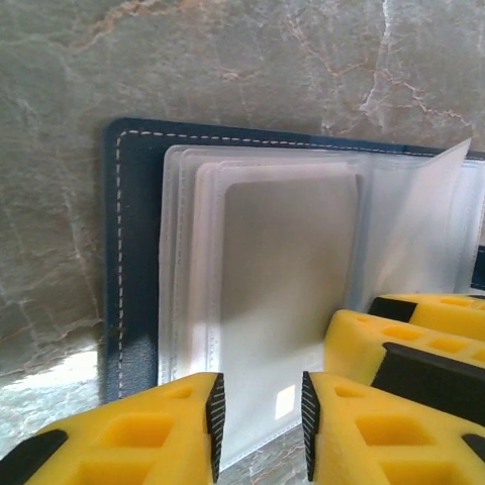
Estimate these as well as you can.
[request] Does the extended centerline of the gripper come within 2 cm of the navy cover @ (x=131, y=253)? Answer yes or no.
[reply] no
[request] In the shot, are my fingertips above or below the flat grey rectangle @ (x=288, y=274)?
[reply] below
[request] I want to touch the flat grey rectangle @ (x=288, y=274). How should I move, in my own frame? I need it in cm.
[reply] 0.8 cm right, 0.9 cm up and 3.9 cm forward
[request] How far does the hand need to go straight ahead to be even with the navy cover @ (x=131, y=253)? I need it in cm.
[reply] ~1.8 cm
